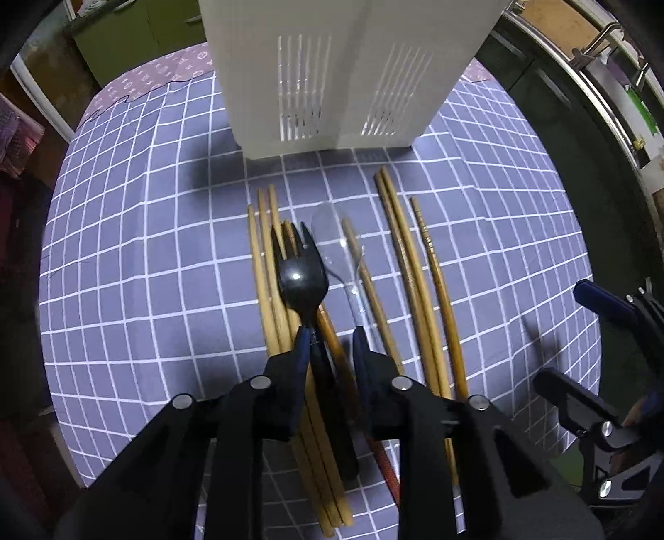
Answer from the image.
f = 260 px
Out of the spot at (388, 418) and the spot at (460, 294), which one is the farther away?
A) the spot at (388, 418) B) the spot at (460, 294)
B
In this image, is the spot at (438, 277) over 30 cm away from the camera?
A) No B) Yes
A
In this picture, how far from the camera is the spot at (481, 246)?
A) 7.7 cm B) 3.5 cm C) 16.8 cm
C
i need the depth for the spot at (485, 333)
A) 8.8 cm B) 27.3 cm C) 5.0 cm D) 15.5 cm
D
How far into the scene is the spot at (431, 190), counting from the camera?
A) 17.3 cm B) 9.3 cm C) 59.4 cm D) 32.1 cm
A
Compute the norm of the vector from the spot at (388, 418) to the spot at (460, 294).
A) 3.8 cm B) 12.1 cm C) 6.7 cm
B
How far is the spot at (438, 277) away from the spot at (485, 333)?
A) 23.3 cm B) 5.8 cm C) 9.2 cm D) 14.6 cm
B
What's the straight distance from the spot at (481, 246) over to the spot at (431, 190)?
A) 3.3 cm B) 1.9 cm C) 1.1 cm D) 5.7 cm
D
